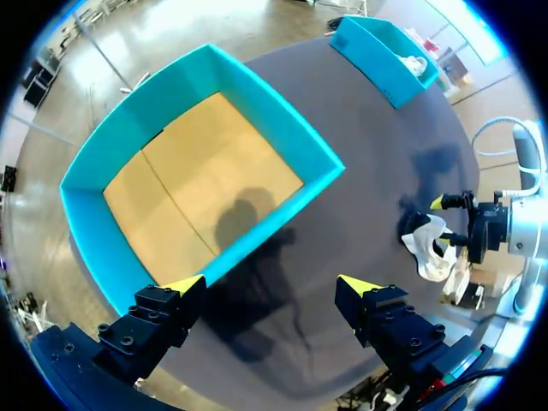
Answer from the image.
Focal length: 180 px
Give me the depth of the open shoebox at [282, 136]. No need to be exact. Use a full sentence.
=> From where the picture was taken, the open shoebox at [282, 136] is about 266 millimeters away.
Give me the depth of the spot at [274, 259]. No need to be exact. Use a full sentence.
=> From where the picture was taken, the spot at [274, 259] is about 329 millimeters away.
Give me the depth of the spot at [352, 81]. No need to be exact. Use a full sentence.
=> From where the picture was taken, the spot at [352, 81] is about 380 millimeters away.
